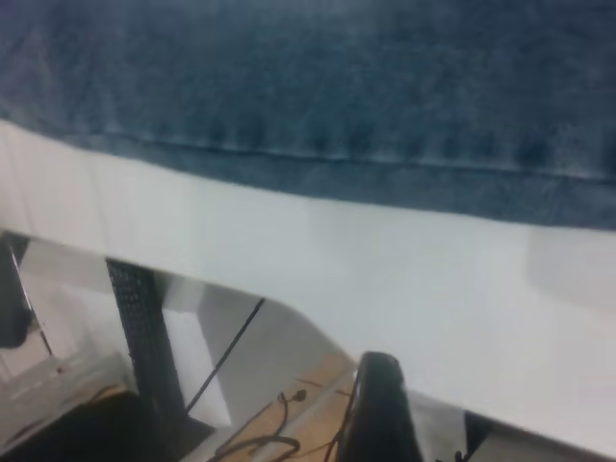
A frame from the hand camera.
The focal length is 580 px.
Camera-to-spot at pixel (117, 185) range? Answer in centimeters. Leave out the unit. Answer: 30.3
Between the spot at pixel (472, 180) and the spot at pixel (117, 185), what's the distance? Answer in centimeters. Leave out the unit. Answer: 19.7
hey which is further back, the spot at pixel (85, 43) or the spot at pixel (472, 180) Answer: spot at pixel (85, 43)
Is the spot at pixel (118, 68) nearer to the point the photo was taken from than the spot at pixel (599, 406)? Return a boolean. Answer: False
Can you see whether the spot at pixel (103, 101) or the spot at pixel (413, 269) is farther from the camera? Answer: spot at pixel (103, 101)
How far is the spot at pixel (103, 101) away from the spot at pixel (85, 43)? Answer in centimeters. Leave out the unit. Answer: 2.6
